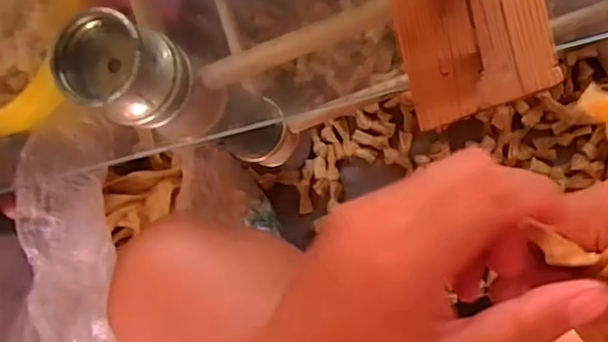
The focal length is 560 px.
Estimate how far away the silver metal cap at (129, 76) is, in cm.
45.1
